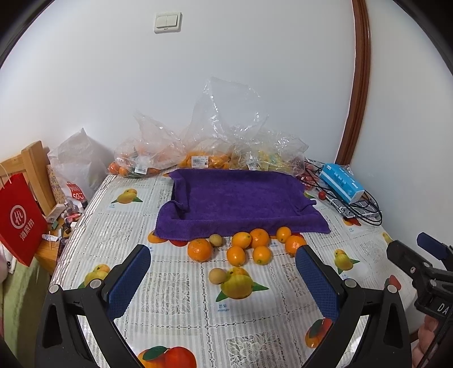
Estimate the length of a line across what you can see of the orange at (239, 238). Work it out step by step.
Real size ≈ 3.4 cm
Opposite edges: (232, 237), (251, 242)
Apparent size = √((251 - 232)² + (242 - 237)²) = 20 px
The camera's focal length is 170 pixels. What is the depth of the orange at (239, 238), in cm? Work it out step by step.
Distance from the camera = focal length × real size / apparent size = 170 × 3.4 / 20 = 28.9 cm
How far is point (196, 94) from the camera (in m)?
0.517
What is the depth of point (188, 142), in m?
0.428
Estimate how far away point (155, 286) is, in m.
0.237
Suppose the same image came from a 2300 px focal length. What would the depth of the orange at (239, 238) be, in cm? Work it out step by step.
Distance from the camera = focal length × real size / apparent size = 2300 × 3.4 / 20 = 391.0 cm
